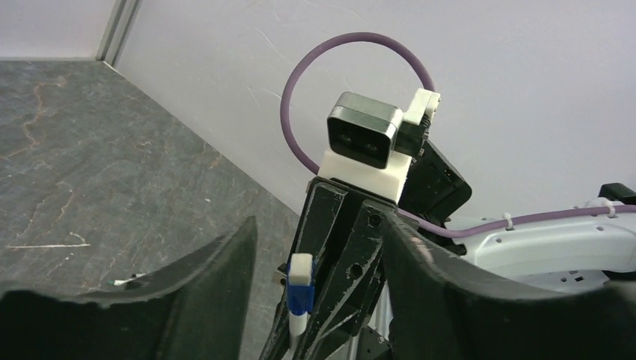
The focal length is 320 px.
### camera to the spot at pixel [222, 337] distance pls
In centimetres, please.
9.1

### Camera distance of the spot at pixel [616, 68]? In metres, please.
0.525

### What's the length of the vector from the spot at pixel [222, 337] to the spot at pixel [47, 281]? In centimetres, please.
34.3

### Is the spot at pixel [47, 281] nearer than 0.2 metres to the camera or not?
no

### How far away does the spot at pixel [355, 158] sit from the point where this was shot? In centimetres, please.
21.7

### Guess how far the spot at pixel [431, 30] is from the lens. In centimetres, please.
56.2

